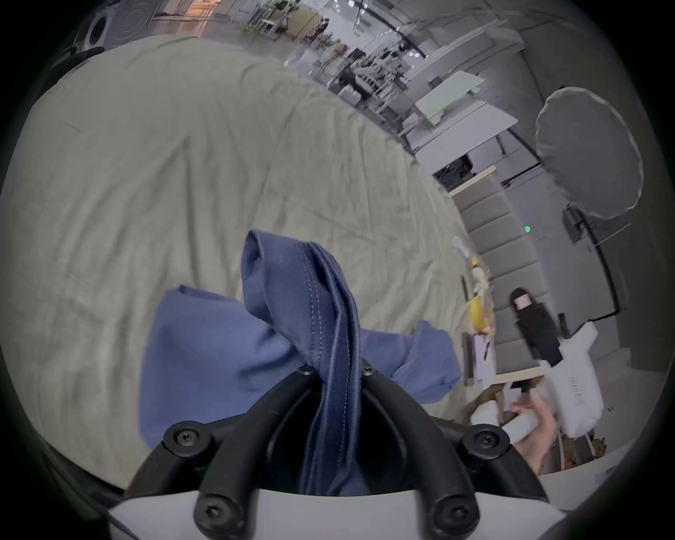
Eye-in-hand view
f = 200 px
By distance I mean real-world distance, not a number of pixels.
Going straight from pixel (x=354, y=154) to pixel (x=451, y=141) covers 3023 millimeters.
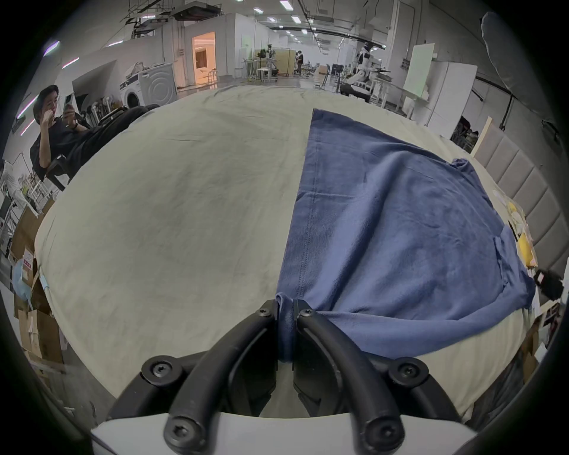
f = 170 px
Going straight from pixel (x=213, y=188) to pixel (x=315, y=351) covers 188 millimeters.
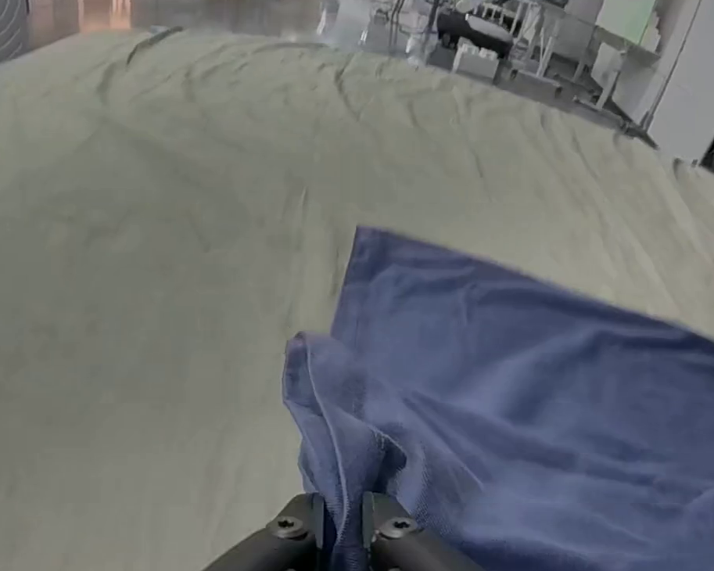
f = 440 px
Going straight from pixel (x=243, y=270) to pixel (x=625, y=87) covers 4467 millimeters.
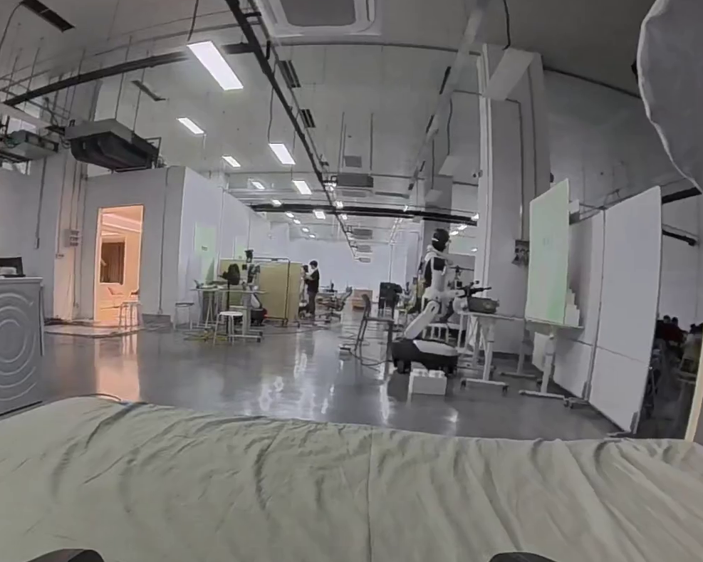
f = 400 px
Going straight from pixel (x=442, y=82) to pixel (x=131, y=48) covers 5110 millimeters.
